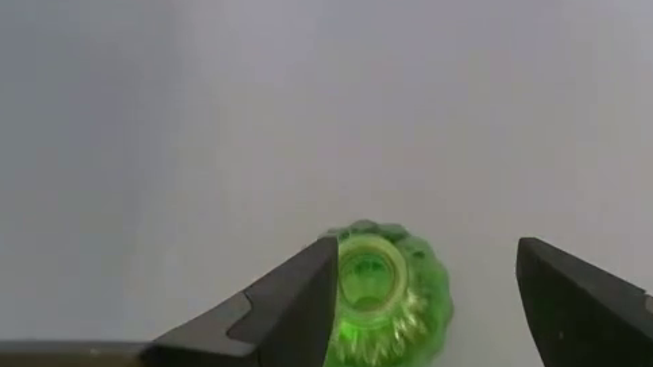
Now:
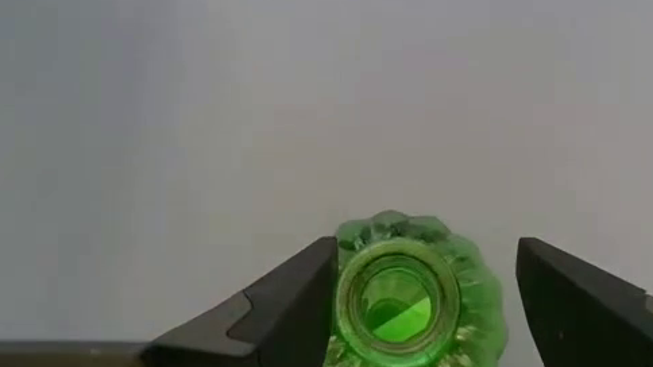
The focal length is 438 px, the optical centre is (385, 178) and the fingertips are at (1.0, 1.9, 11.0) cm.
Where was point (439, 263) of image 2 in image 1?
[399, 256]
